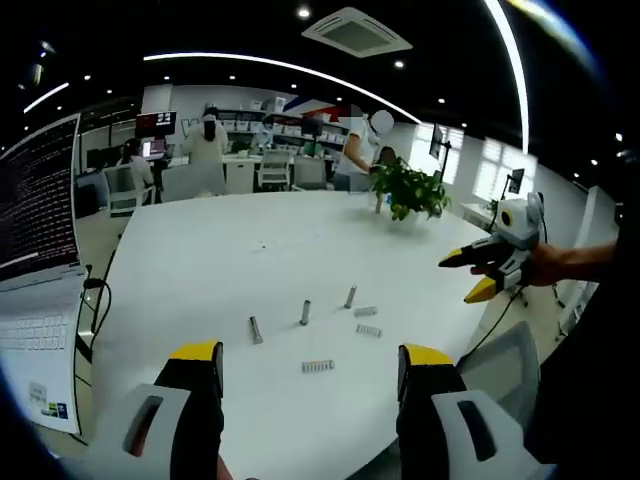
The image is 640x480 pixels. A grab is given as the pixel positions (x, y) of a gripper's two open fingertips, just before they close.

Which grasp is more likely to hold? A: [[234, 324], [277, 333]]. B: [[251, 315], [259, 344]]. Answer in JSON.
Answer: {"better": "B", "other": "slips"}

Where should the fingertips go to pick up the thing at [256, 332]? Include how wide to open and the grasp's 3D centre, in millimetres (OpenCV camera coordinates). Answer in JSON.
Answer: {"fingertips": [[251, 313], [260, 347]], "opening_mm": 83, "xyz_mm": [-108, 145, 357]}

